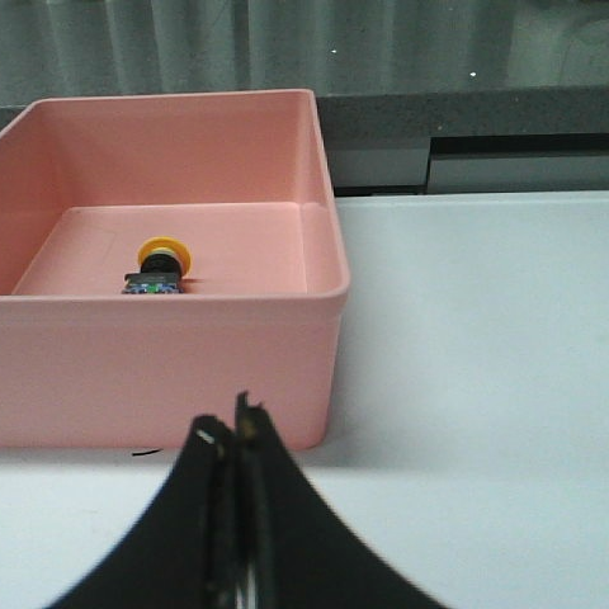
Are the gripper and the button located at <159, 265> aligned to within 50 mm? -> No
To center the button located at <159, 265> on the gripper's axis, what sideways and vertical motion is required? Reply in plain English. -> Move 48 mm left and 64 mm down.
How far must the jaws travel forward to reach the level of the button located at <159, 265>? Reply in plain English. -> Approx. 309 mm.
